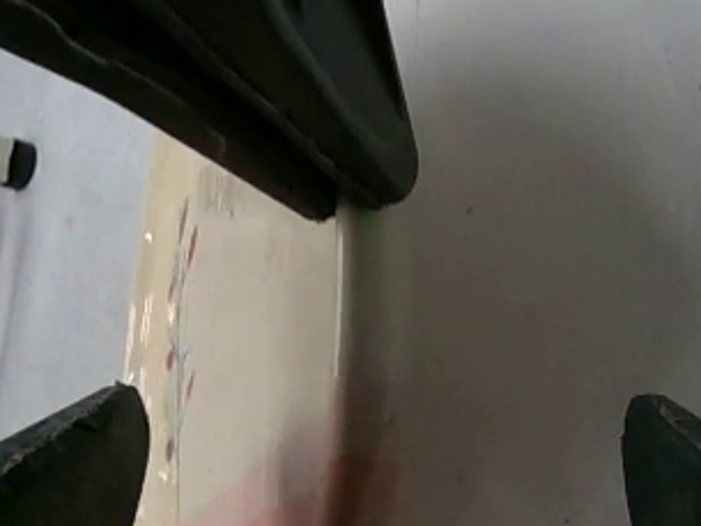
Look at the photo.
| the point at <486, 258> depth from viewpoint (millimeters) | 228 |
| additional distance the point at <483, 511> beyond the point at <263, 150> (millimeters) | 100 |
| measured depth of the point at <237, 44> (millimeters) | 93 |
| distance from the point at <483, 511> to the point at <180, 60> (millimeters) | 149 |
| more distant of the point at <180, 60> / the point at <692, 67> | point at <692, 67> |
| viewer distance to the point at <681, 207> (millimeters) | 195 |
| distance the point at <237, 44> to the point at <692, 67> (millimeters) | 141 |
